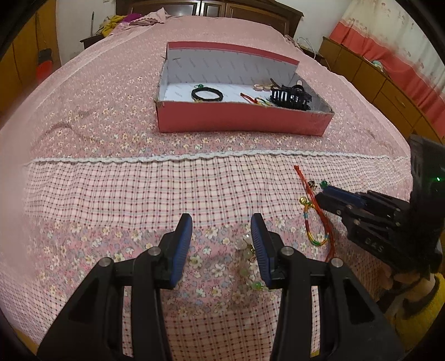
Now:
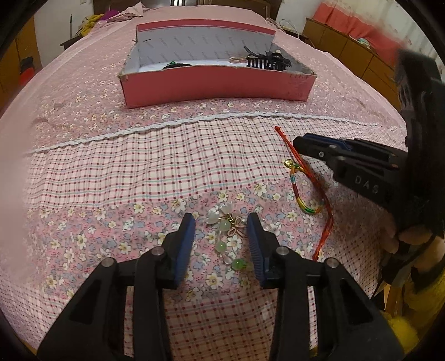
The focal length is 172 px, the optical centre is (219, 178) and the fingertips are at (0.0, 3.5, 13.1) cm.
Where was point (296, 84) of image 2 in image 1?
[315, 121]
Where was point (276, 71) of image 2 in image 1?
[300, 110]
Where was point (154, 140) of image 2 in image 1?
[188, 170]
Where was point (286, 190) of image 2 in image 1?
[300, 224]
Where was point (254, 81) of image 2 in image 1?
[279, 119]
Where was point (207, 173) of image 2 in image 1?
[237, 207]
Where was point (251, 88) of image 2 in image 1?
[275, 125]
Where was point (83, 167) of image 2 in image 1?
[117, 188]
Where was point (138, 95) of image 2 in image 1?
[172, 122]
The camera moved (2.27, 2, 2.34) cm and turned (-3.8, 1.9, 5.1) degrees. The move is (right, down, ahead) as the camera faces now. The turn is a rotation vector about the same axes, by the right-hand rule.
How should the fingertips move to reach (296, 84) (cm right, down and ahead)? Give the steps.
Same point in image 1: (315, 121)
Lens distortion: too large to triangulate
Estimated depth ~ 20.0 cm
Right of the camera ~ 10.9 cm
Down from the camera ~ -13.5 cm
From the fingertips = (right, down, depth) - fingertips = (10.9, -13.5, 20.0) - (0.0, 3.5, 13.1) = (10.9, -17.0, 6.9) cm
Between the fingers? no
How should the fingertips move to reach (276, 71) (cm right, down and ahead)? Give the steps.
Same point in image 1: (300, 110)
Lens distortion: too large to triangulate
Estimated depth ~ 17.5 cm
Right of the camera ~ 7.1 cm
Down from the camera ~ -13.4 cm
From the fingertips = (right, down, depth) - fingertips = (7.1, -13.4, 17.5) - (0.0, 3.5, 13.1) = (7.1, -16.9, 4.4) cm
Between the fingers? no
